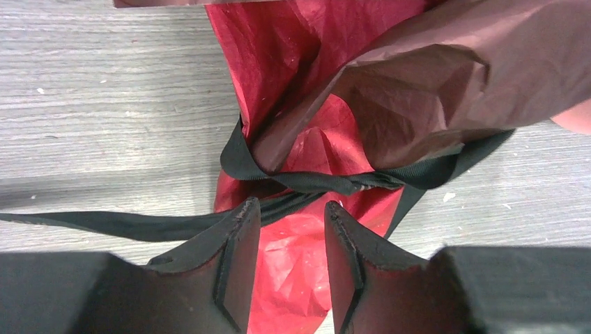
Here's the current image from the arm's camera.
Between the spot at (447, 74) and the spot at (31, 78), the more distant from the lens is the spot at (31, 78).
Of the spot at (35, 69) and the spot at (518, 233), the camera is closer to the spot at (35, 69).
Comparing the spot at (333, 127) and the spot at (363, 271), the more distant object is the spot at (333, 127).
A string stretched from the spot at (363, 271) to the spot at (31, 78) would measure 22.0 cm.
